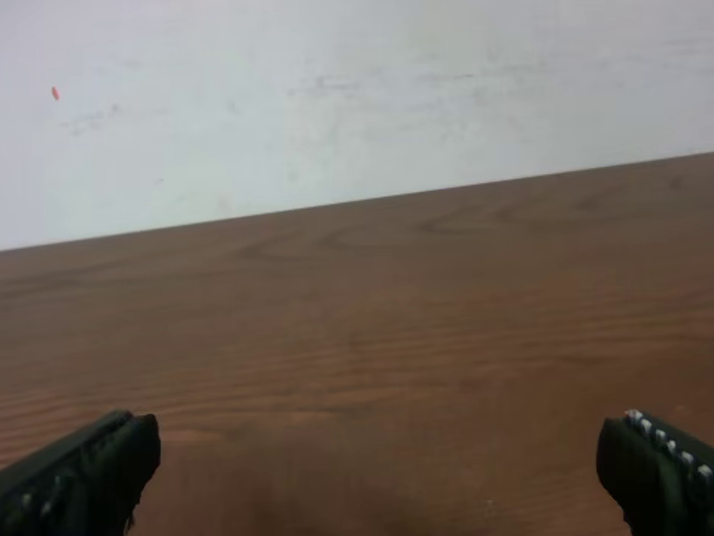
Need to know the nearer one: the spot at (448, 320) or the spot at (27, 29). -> The spot at (448, 320).
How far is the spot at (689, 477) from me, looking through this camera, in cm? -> ~7.1 cm.
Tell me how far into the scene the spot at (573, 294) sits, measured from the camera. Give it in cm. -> ~41.4 cm.
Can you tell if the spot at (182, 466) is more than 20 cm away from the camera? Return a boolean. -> True
